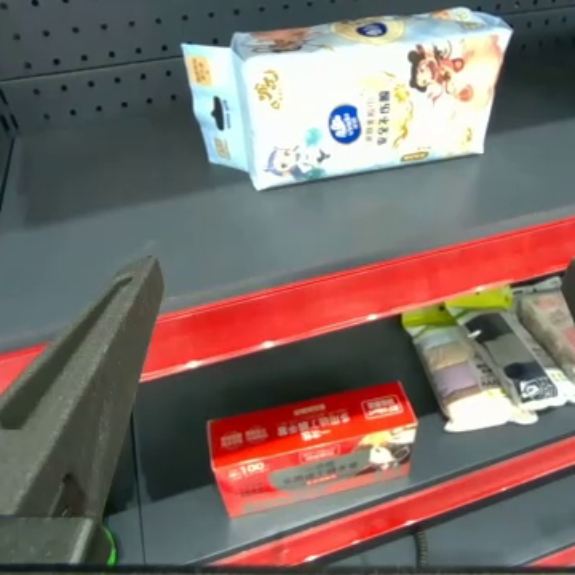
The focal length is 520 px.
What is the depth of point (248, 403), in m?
0.753
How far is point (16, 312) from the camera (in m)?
0.326
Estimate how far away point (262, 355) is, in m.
0.816
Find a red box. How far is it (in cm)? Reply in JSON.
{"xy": [313, 440], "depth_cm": 57.4}
